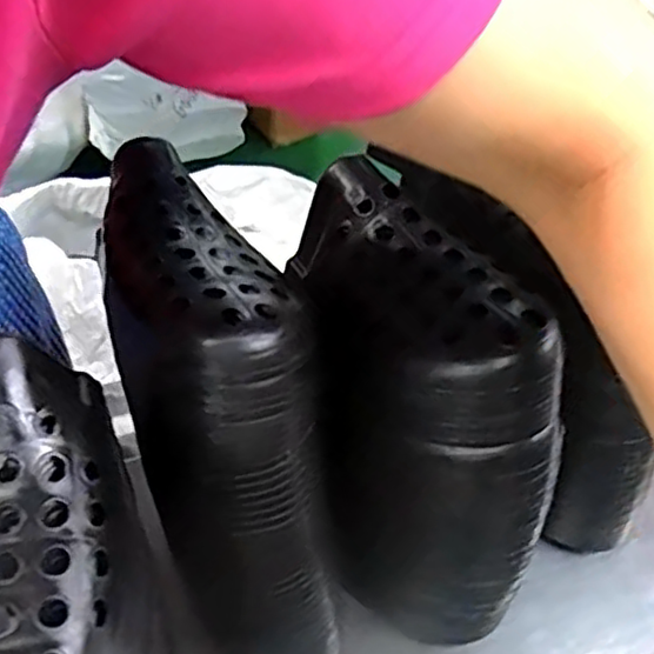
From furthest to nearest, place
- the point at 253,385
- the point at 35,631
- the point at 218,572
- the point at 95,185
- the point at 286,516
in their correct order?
the point at 95,185, the point at 218,572, the point at 286,516, the point at 253,385, the point at 35,631

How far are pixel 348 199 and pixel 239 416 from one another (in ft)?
0.46

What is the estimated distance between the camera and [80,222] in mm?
1281

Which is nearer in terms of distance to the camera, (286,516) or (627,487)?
(286,516)

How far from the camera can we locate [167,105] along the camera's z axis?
162.0 centimetres

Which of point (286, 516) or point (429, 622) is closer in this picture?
point (286, 516)

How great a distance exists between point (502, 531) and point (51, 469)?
0.22 m

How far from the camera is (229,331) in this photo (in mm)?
297

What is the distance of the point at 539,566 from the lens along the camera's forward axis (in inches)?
19.98

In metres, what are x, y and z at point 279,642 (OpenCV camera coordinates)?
(-0.025, 0.169, 0.403)

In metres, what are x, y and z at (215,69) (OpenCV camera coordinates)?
(-0.032, -0.074, 0.216)

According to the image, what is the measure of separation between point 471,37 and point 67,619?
0.21 m

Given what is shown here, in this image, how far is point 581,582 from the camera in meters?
0.50

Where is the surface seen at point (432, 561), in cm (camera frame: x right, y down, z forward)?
(5.6, 12.6, 40.6)

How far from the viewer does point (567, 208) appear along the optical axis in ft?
0.84

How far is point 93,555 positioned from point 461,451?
17.4cm

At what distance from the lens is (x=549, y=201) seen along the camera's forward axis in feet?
0.85

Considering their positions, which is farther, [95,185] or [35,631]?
[95,185]

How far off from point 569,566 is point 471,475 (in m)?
0.20

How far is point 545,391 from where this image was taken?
33.8 cm

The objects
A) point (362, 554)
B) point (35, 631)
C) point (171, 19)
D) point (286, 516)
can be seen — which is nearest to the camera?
point (171, 19)

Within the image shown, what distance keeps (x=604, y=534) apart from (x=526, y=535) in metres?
0.12

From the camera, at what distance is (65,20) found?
20.4 cm
